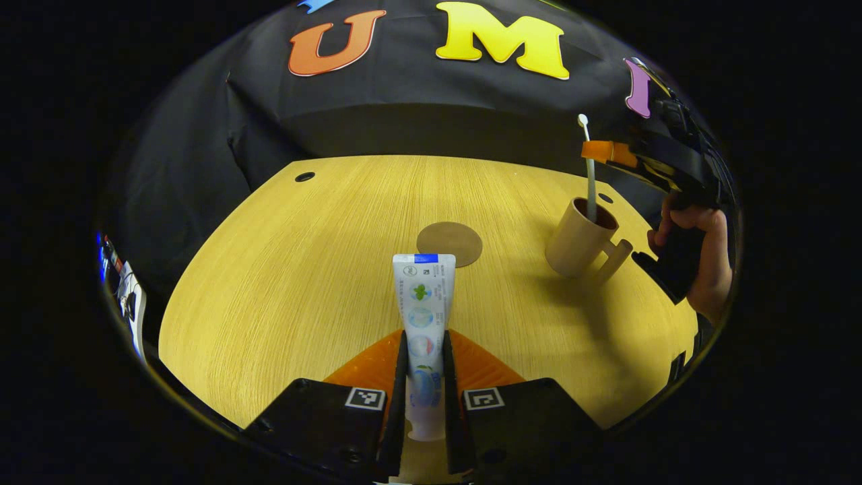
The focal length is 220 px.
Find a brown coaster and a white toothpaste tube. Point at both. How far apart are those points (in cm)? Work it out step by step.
Brown coaster: at (447, 238), depth ≈ 29.0 cm
White toothpaste tube: at (423, 271), depth ≈ 12.6 cm
Difference across the image ≈ 4.3 cm
Depth difference = 29.0 − 12.6 = 16.4 cm
Straight-line distance = √(difference across the image² + depth difference²) = √(4.3² + 16.4²) = 17.0 cm
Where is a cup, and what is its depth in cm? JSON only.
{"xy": [582, 236], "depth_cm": 20.6}
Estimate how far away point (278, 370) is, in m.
0.145
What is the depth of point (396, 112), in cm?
41.3
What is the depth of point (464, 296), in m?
0.227
